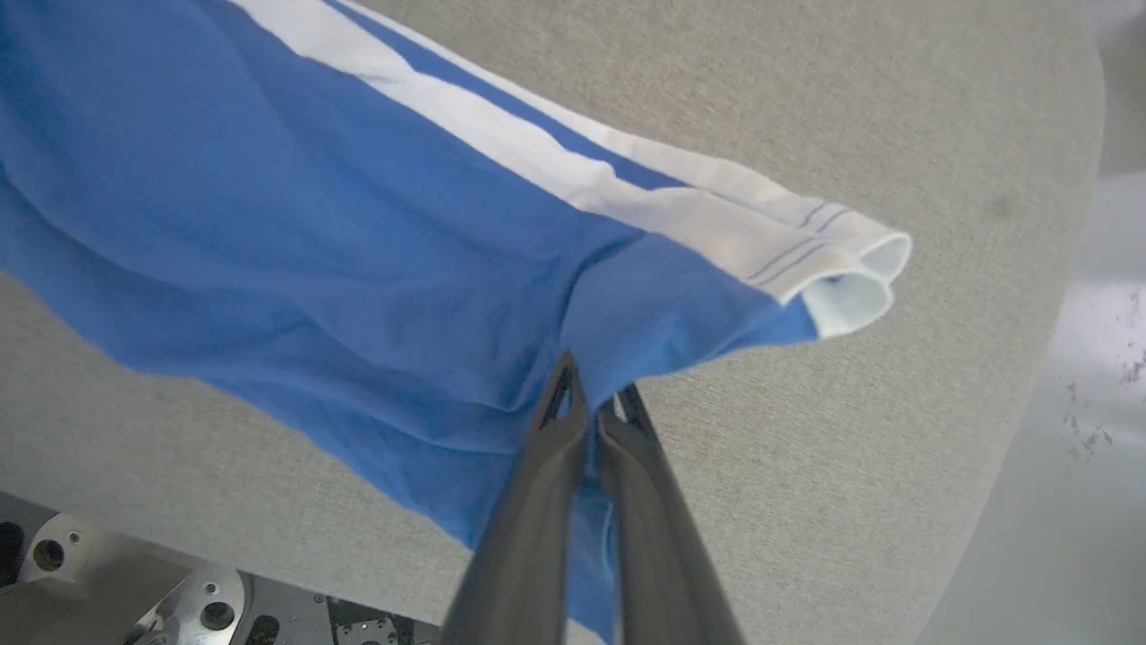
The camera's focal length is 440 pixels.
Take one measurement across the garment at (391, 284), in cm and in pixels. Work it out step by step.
True size ~ 15.0 cm
Edge pixels: (324, 449), (480, 70)
Size in pixels = sqrt((480 - 324)**2 + (449 - 70)**2) = 410 px
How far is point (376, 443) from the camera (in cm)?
16.0
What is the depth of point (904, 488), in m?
0.23
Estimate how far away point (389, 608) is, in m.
0.18
